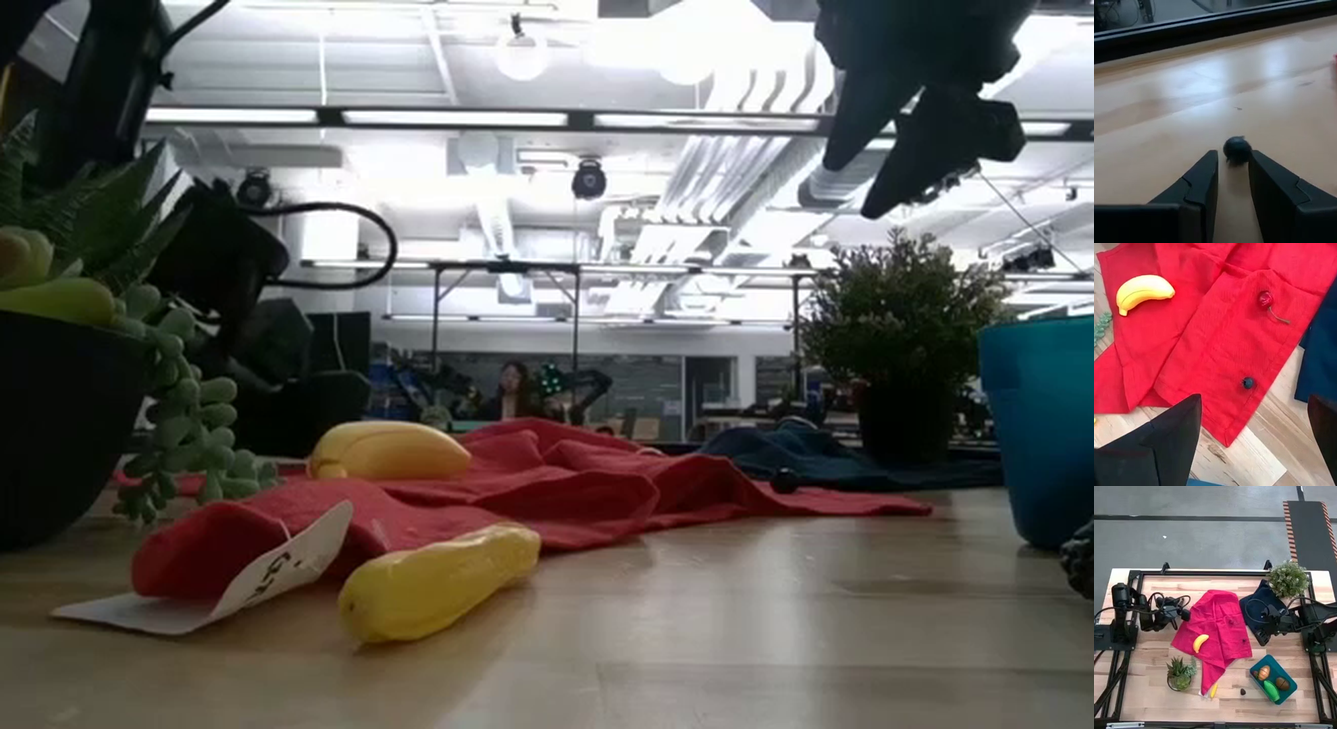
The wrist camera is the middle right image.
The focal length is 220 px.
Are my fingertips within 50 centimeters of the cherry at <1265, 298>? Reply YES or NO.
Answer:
YES.
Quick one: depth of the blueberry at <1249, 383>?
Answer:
It's 27.1 centimeters away.
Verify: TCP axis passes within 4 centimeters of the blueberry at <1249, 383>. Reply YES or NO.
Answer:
NO.
